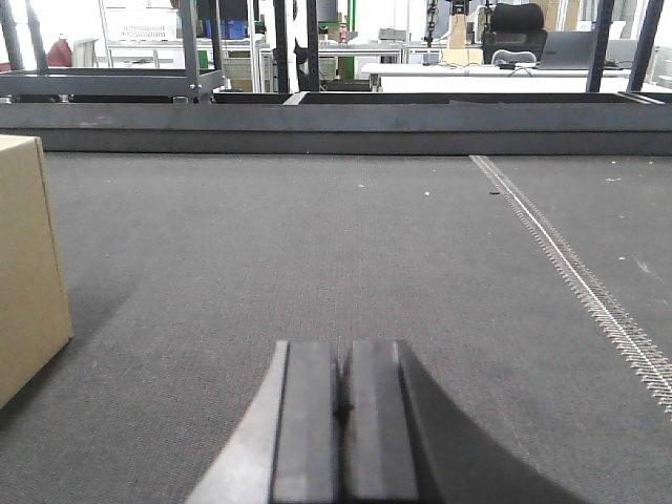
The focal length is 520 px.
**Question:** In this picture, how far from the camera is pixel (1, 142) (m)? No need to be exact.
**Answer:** 0.32 meters

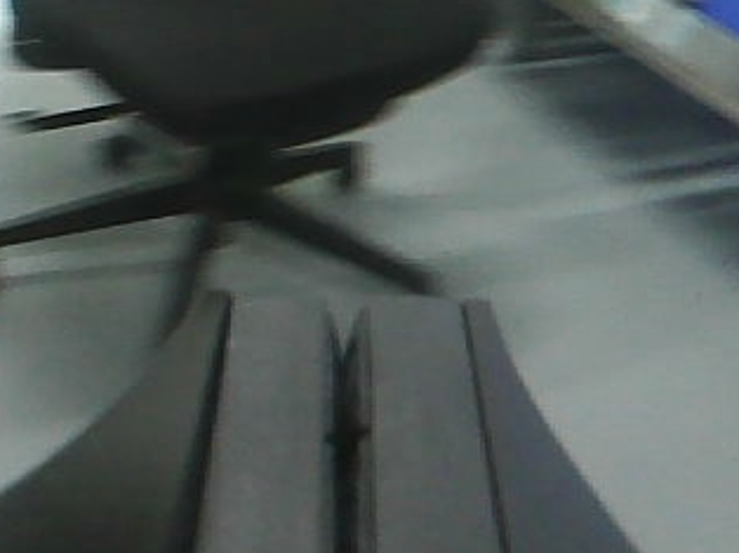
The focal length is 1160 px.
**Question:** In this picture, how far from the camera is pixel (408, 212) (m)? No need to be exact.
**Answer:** 1.90 meters

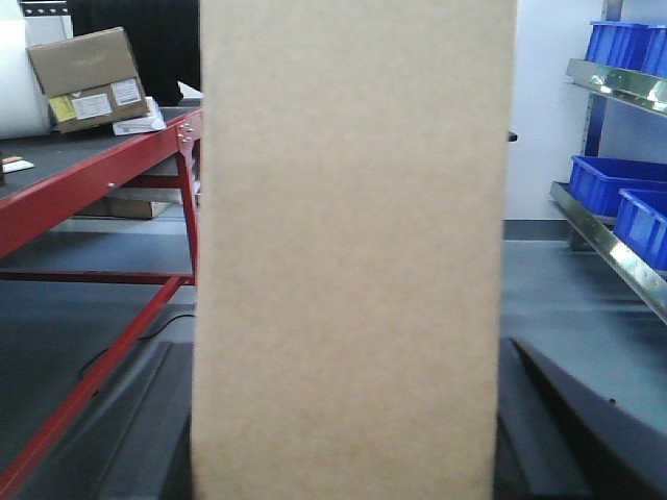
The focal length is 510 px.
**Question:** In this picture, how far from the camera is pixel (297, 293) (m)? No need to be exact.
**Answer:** 0.08 meters

